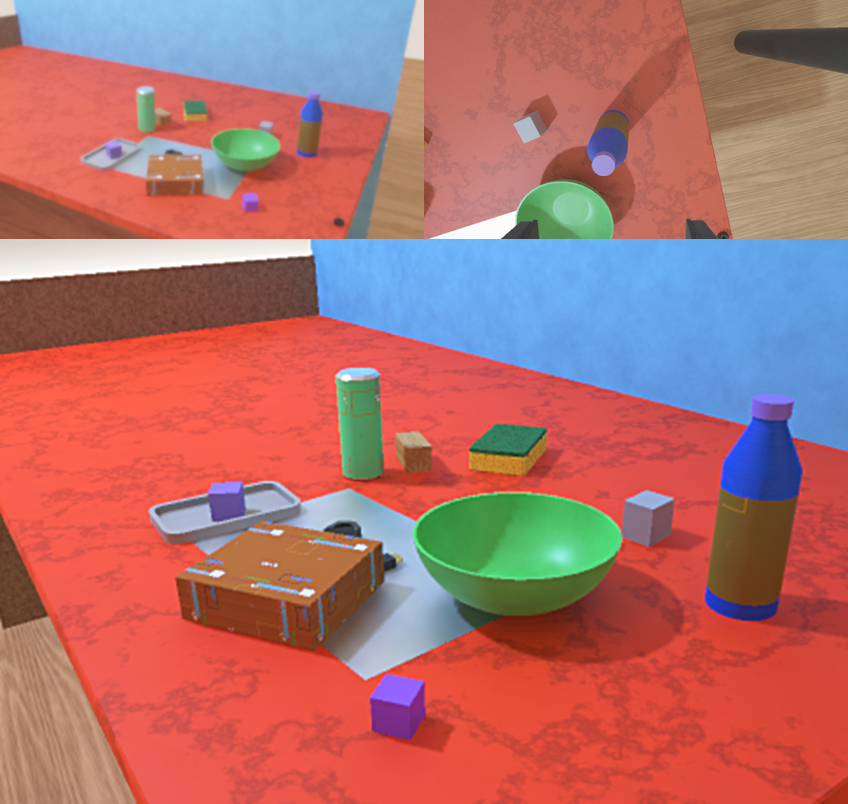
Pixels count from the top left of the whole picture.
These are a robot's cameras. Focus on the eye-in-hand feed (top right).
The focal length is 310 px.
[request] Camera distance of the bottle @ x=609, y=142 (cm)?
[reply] About 43.1 centimetres.
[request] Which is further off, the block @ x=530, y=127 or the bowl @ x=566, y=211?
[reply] The bowl.
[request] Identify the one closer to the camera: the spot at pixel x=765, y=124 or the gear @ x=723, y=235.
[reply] The gear @ x=723, y=235.
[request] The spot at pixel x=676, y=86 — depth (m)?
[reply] About 0.559 metres.
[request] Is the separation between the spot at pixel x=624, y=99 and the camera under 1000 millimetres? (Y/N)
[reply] Y.
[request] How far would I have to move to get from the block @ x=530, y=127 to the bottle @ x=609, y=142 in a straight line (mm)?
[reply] About 183 millimetres.
